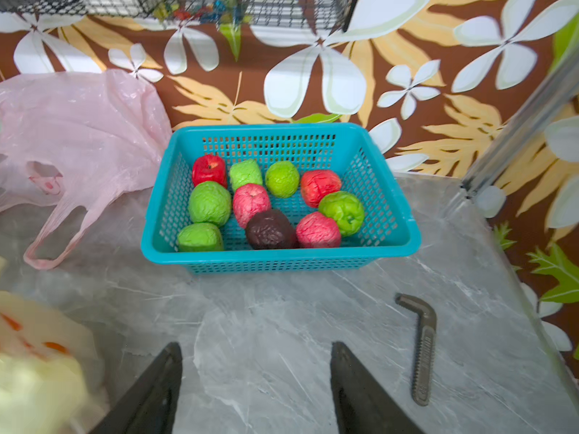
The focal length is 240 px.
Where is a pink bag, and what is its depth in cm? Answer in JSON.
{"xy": [77, 148], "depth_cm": 42.3}
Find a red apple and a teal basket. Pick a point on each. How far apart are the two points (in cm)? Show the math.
Red apple: pixel (210, 165), depth ≈ 44.2 cm
Teal basket: pixel (336, 147), depth ≈ 46.8 cm
Gap across the image ≈ 23.9 cm
Depth gap = 46.8 - 44.2 = 2.6 cm
Distance = √(gap across the image² + depth gap²) = √(23.9² + 2.6²) = 24.0 cm
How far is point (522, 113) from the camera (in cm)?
42.5
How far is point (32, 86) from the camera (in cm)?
44.1
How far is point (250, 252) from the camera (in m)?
0.291
